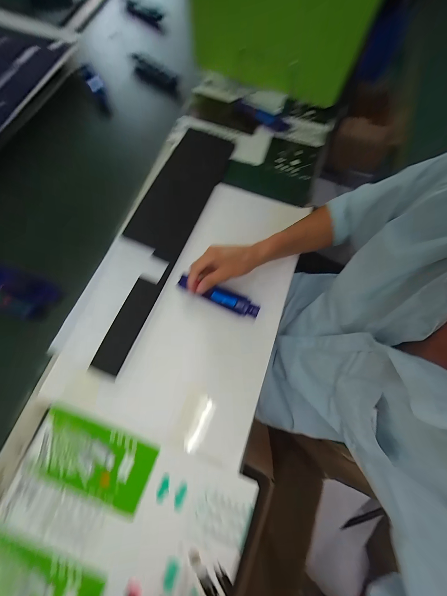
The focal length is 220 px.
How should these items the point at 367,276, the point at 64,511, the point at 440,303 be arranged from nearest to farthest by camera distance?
the point at 440,303, the point at 367,276, the point at 64,511

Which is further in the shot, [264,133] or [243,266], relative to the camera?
[264,133]

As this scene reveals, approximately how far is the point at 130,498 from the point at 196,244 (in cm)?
46.0

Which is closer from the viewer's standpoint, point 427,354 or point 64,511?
point 427,354

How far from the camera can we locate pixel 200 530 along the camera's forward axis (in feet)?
1.095

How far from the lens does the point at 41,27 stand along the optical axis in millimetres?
731

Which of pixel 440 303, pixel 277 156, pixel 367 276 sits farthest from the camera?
pixel 277 156

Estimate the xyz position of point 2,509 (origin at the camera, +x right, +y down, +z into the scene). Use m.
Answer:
(-0.338, 0.324, 0.331)

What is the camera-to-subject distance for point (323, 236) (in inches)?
15.88

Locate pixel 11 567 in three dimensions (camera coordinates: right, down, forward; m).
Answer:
(-0.308, 0.392, 0.315)

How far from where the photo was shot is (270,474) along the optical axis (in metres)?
0.617

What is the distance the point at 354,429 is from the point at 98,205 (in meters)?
0.729

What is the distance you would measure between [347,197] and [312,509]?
911 mm

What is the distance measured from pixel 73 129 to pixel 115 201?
0.944 ft

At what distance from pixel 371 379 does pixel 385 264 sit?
15.2 cm

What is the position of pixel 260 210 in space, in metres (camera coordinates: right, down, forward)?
(0.087, -0.204, 0.505)

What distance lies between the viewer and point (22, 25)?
2.477 feet

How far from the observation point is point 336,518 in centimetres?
67.0

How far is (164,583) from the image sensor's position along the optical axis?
0.318 metres

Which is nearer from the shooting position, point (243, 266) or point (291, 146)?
point (243, 266)

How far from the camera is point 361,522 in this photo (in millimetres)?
645

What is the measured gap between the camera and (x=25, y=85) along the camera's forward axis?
0.567m

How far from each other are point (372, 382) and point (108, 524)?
0.446 m
